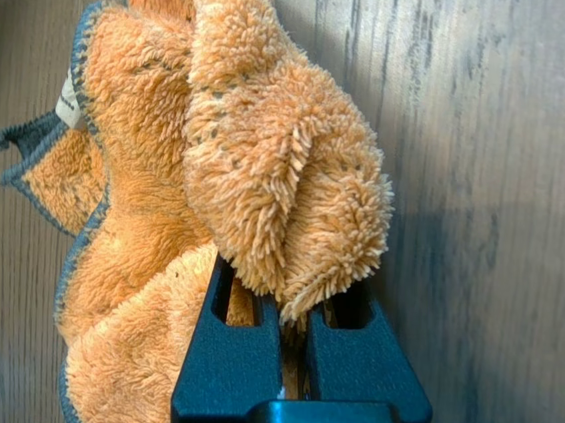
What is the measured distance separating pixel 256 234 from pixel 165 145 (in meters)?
0.043

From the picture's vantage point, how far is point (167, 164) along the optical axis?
0.375 ft

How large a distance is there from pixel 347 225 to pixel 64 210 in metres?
0.102

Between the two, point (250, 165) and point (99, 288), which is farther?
point (99, 288)

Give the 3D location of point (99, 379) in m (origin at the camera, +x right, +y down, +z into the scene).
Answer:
(-0.053, 0.048, 0.118)

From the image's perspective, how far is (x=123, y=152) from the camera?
0.113 metres

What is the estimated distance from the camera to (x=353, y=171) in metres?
0.091

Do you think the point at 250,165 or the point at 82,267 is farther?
the point at 82,267

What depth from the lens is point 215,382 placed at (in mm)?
71

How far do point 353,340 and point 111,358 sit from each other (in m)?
0.073

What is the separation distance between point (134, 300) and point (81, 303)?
0.085 ft

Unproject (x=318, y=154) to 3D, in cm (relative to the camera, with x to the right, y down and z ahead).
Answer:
(0.7, -1.2, 9.0)

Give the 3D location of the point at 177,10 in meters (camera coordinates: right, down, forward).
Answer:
(-0.029, -0.055, 0.114)

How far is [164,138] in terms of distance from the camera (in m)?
0.111

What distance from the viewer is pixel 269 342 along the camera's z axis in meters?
0.078

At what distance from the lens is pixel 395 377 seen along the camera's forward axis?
0.244ft

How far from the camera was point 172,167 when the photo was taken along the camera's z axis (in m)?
0.115

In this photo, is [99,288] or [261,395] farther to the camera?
[99,288]

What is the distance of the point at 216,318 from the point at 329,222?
0.098ft

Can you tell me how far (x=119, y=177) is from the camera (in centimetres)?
11.9

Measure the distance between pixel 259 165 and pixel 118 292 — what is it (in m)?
0.069
